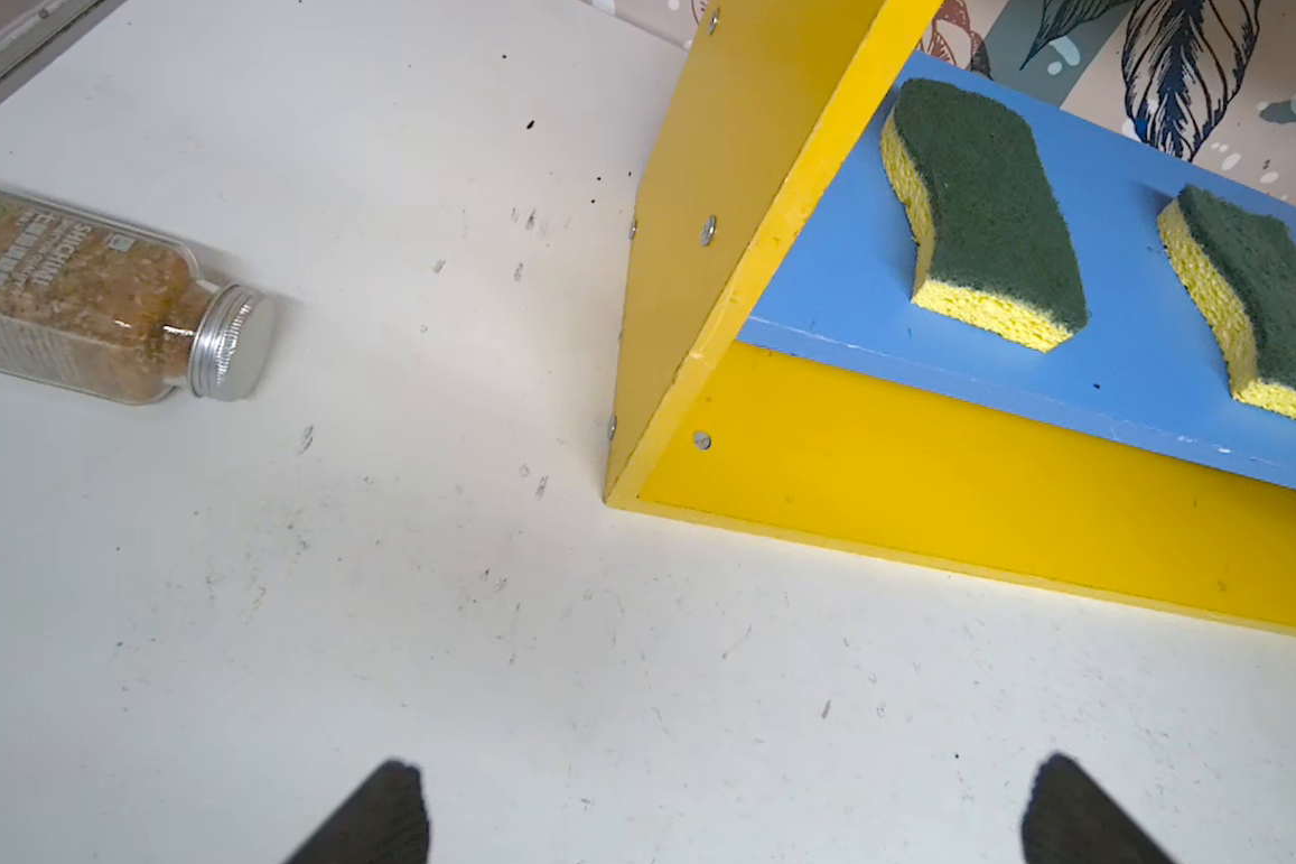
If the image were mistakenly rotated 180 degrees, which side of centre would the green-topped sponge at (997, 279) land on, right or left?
Left.
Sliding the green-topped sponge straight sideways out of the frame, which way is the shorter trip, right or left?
Right.
